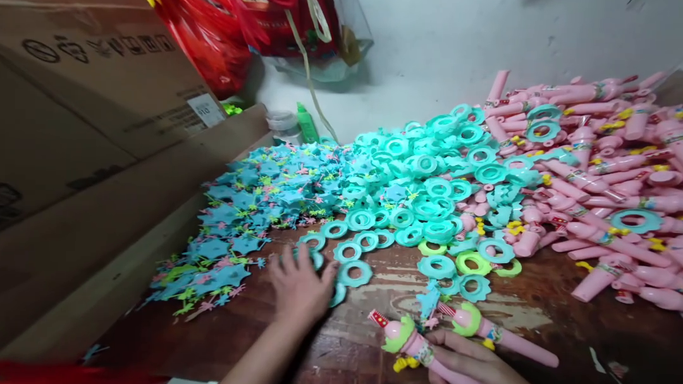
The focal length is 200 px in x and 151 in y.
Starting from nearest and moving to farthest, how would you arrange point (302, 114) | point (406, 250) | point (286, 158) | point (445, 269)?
1. point (445, 269)
2. point (406, 250)
3. point (286, 158)
4. point (302, 114)

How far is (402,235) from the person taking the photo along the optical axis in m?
0.40

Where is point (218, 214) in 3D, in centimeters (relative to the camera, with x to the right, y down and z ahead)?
(-23.8, 6.3, 44.3)

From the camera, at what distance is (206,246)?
42.8 centimetres

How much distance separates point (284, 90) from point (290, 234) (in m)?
0.57

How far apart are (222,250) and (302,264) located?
0.18 m

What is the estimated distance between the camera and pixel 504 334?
8.65 inches

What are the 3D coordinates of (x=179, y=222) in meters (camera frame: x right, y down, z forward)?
(-0.316, 0.086, 0.457)

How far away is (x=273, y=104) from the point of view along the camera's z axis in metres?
0.71

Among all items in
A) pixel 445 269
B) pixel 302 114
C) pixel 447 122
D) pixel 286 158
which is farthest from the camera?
pixel 302 114

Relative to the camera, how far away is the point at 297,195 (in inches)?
15.62

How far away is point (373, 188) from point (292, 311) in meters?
0.34

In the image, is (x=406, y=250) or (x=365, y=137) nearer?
(x=406, y=250)

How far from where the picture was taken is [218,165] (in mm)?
711

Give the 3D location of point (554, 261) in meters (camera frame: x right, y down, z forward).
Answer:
(0.410, 0.179, 0.305)

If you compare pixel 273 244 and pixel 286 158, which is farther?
pixel 286 158

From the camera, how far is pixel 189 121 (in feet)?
1.63

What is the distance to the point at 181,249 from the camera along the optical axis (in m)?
0.47

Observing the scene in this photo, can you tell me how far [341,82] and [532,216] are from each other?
65.1 cm

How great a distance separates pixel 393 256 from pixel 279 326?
0.750 feet

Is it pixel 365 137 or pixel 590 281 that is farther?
pixel 365 137

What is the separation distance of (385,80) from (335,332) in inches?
29.95

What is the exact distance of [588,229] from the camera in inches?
10.86
